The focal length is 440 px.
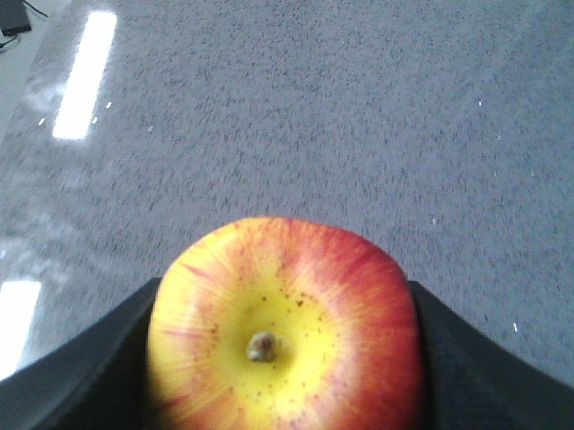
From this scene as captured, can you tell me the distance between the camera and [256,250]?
9.7 cm

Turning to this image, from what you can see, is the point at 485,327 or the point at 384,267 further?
the point at 485,327

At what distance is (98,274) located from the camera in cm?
34.3

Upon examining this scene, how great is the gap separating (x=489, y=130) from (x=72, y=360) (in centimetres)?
47.0

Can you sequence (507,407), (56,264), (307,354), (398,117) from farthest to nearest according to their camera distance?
(398,117) → (56,264) → (307,354) → (507,407)

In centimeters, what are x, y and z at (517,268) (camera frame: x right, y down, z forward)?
(19.8, 5.7, 38.2)

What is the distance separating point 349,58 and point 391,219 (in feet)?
0.686

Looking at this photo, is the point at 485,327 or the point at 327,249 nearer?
the point at 327,249

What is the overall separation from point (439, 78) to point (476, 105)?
51 millimetres

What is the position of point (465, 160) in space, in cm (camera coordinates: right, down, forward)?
(17.7, -4.1, 43.9)

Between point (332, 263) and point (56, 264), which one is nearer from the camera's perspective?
point (332, 263)

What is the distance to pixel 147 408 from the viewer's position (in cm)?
8.9

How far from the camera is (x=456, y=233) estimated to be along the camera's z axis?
0.395m

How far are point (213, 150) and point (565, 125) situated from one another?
373 millimetres

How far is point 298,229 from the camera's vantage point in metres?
0.102

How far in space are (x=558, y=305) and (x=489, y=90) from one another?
0.247 metres

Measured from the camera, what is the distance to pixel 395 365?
0.087m

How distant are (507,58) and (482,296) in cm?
31.3

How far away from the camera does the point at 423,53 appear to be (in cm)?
51.9

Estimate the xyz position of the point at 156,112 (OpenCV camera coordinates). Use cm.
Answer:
(-12.7, -8.8, 43.3)

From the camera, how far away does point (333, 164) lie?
0.421 m

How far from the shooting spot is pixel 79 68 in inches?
17.87

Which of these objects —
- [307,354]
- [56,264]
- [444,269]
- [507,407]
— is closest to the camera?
[507,407]
